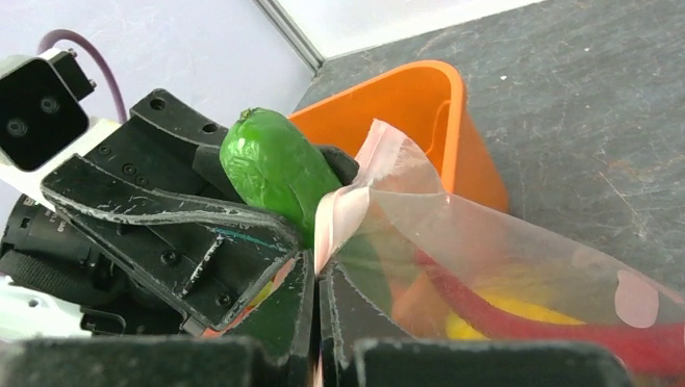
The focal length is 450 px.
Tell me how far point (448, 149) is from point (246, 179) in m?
0.21

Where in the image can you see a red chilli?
(645, 345)

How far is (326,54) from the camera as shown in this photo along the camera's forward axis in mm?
1024

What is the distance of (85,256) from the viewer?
24.8cm

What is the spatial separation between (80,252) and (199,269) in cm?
10.9

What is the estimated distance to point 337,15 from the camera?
2.973 feet

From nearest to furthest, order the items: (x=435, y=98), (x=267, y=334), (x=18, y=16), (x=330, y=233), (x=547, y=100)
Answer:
(x=267, y=334), (x=330, y=233), (x=435, y=98), (x=547, y=100), (x=18, y=16)

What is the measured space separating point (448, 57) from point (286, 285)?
2.186 feet

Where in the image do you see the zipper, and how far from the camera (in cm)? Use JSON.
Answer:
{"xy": [340, 215], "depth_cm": 13.5}

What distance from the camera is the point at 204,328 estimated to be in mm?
193

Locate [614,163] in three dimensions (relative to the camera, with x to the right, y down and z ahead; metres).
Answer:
(0.254, -0.027, 0.431)

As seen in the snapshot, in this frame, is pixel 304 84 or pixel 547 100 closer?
pixel 547 100

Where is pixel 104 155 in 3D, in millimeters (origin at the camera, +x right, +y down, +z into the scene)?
(-108, -17, 199)

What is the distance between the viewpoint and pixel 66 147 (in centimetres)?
20.5

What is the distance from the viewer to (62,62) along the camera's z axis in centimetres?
20.3

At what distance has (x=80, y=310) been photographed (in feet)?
0.92

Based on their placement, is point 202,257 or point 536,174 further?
point 536,174

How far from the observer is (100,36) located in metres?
0.75

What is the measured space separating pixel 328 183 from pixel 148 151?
0.344 ft
